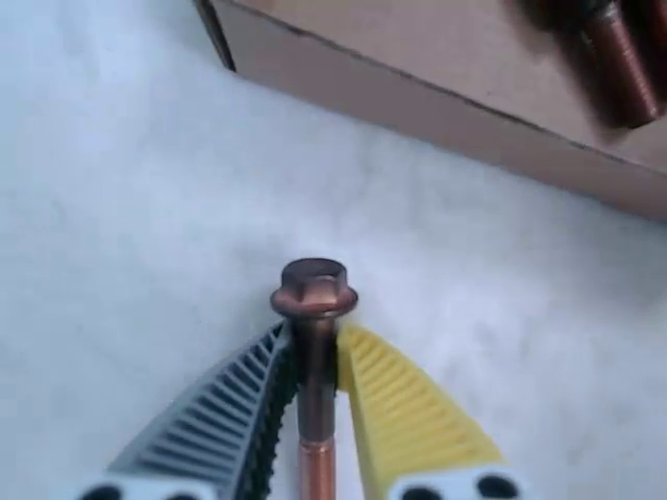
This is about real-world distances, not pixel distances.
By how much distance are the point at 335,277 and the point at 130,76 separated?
85 mm

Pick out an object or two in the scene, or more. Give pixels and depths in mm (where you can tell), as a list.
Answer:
- box wall [448,104]
- copper bolt [314,297]: 110 mm

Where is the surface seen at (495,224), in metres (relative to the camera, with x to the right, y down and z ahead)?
(0.047, -0.008, 0.138)

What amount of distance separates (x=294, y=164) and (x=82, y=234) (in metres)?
0.063

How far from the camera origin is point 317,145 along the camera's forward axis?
0.449 ft

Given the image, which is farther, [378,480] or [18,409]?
[18,409]

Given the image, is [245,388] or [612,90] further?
[612,90]

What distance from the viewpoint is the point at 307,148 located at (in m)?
0.137

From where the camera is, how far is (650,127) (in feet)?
0.451

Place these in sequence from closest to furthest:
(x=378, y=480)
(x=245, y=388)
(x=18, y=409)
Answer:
(x=378, y=480)
(x=245, y=388)
(x=18, y=409)

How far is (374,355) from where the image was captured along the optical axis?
10.7 cm

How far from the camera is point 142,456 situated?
8.0 cm

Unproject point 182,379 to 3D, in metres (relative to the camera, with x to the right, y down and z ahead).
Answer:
(-0.043, 0.037, 0.134)

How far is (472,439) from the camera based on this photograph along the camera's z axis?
82mm

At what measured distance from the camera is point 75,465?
0.436 ft

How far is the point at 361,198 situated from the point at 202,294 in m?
0.053

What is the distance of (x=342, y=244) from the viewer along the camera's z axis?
0.137 metres
